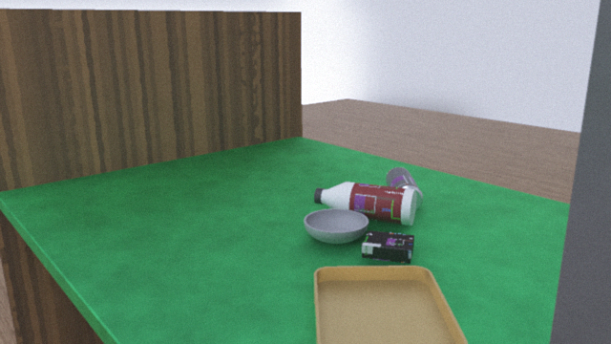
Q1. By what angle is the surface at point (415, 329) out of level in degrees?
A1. 0

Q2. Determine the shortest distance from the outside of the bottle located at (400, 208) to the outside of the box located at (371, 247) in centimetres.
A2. 6.8

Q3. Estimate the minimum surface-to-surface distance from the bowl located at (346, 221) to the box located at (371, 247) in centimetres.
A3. 0.5

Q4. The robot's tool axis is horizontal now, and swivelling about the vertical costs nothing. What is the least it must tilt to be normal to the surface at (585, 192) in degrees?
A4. 0

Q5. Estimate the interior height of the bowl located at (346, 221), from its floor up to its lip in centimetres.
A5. 2.6

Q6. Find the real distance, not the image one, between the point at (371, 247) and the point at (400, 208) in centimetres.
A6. 13.1

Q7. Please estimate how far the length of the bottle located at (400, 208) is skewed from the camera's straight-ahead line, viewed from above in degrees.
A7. 68

